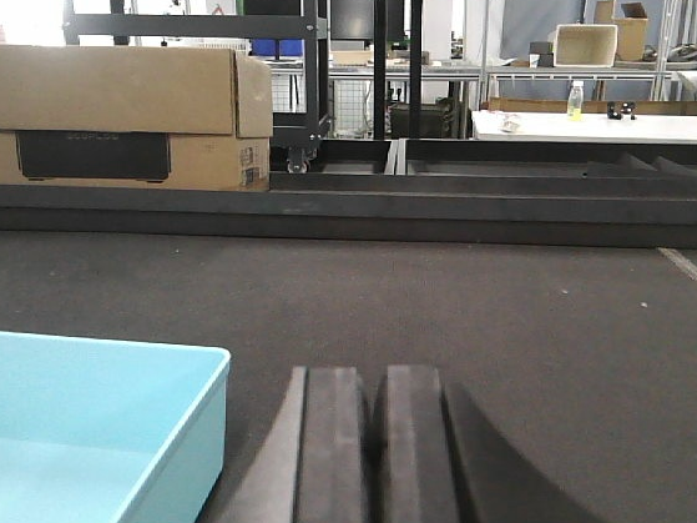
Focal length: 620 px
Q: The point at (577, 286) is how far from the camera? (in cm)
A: Depth: 80 centimeters.
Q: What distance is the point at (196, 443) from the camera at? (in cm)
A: Around 43 centimeters.
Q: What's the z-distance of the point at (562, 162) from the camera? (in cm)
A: That's 173 centimeters.
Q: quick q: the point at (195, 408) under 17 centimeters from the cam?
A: no
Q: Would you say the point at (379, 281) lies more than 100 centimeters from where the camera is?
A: no
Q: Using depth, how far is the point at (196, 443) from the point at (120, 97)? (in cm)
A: About 68 centimeters, straight-line.
